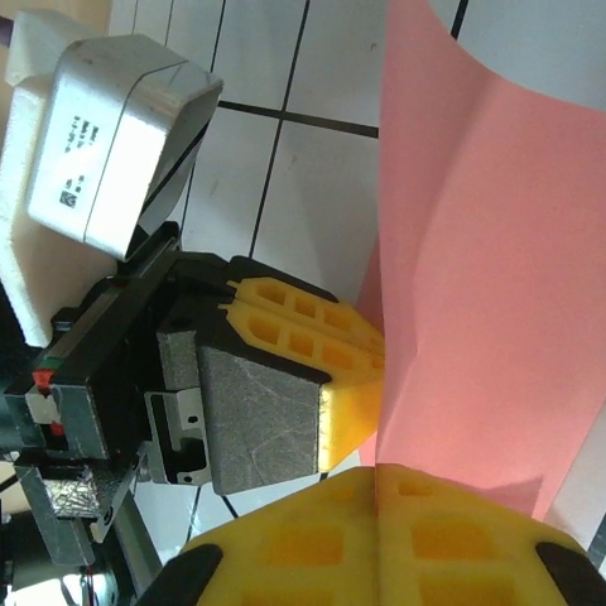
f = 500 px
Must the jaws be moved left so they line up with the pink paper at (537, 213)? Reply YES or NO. NO.
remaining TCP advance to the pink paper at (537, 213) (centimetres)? Roughly 6.4cm.
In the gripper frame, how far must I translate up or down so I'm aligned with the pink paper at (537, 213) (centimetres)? Up 3.5cm.
